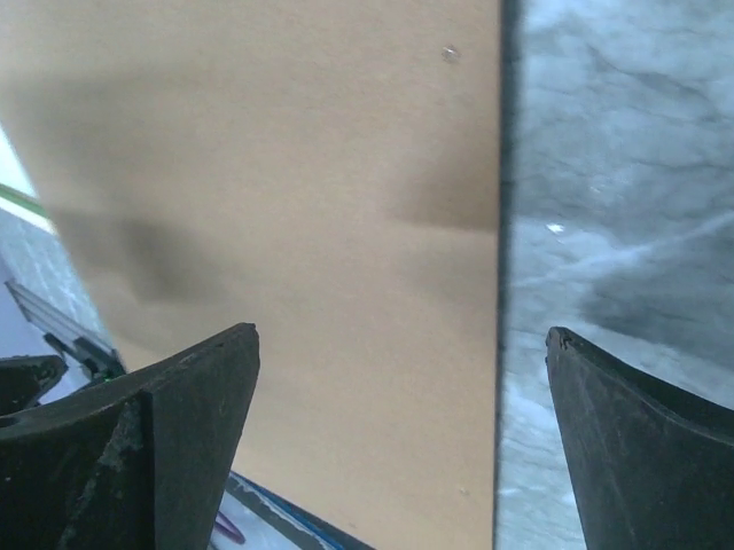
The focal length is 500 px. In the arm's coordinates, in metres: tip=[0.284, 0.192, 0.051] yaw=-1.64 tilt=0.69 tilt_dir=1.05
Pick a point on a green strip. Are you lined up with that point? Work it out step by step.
Green strip: pixel (16, 197)
Spot straight below the gripper: (467, 278)
Gap right in the picture ≈ -0.423 m
Gap up in the picture ≈ -0.077 m (measured parallel to the ground, though from here the point appears above the landing spot)
Picture right, in the arm's axes = (cos(yaw), sin(yaw)) = (cos(-1.64), sin(-1.64)) = (-0.069, -0.998)
Picture up, in the arm's axes = (-sin(yaw), cos(yaw)) = (0.998, -0.069)
Move = gap right * picture right + gap up * picture up = -0.423 * (-0.069, -0.998) + (-0.077) * (0.998, -0.069) = (-0.048, 0.427) m
New position = tip + move = (0.284, 0.192) + (-0.048, 0.427) = (0.236, 0.619) m
Length of the move = sqrt((-0.048)^2 + 0.427^2) = 0.430 m
Lined up (within 0.02 m)? 0.430 >= 0.02, so no
